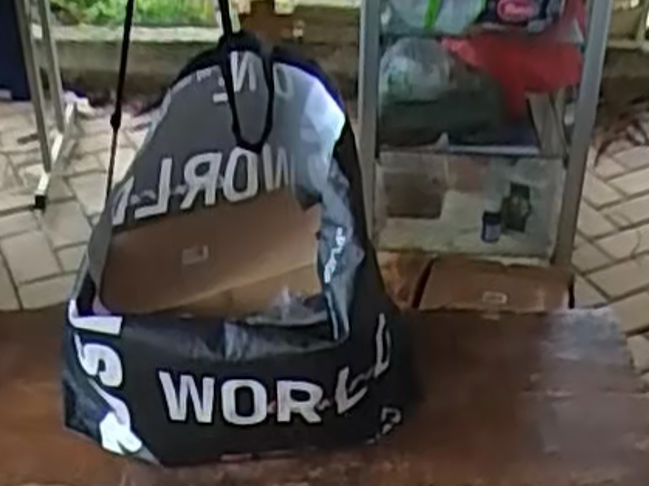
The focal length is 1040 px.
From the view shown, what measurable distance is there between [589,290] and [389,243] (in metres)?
0.559

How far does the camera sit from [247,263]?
4.057 feet

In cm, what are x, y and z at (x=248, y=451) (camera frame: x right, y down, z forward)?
(-8.8, 24.4, 122.9)

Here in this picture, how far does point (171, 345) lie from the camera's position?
3.628 ft

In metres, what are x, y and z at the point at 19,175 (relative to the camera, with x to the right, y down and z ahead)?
(-0.816, -0.181, 2.854)

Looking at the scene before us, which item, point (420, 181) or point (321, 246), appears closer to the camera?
point (321, 246)

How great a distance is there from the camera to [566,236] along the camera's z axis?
5.876 feet

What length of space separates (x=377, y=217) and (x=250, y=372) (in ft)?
2.739

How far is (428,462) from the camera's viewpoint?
4.035 feet

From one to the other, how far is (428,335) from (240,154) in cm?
35.2

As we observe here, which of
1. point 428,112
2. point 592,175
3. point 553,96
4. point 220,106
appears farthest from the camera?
point 592,175

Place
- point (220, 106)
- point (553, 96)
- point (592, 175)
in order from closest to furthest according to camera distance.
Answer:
point (220, 106), point (553, 96), point (592, 175)

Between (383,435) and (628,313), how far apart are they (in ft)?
3.417

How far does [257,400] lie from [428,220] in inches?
37.31

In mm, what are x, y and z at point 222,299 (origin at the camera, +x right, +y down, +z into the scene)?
(-115, 64, 1190)

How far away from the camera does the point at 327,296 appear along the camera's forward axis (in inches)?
45.28

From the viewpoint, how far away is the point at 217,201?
145.3cm

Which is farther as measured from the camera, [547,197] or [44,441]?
[547,197]

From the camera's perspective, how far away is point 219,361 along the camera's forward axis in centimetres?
109.5

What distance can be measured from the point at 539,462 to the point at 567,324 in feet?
0.834

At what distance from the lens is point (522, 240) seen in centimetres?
182.5

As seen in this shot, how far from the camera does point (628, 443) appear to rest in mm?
1233

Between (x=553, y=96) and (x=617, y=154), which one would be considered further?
(x=617, y=154)
